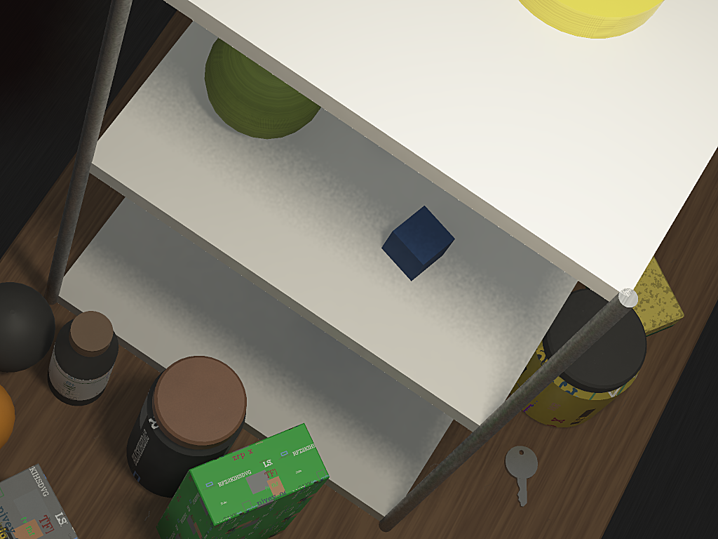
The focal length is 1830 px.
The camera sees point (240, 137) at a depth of 1.20m.
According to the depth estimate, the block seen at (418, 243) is 1.17m from the camera.
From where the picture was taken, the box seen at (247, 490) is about 1.21m away.
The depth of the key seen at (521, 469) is 1.44m.
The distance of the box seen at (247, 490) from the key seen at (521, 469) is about 0.30m.
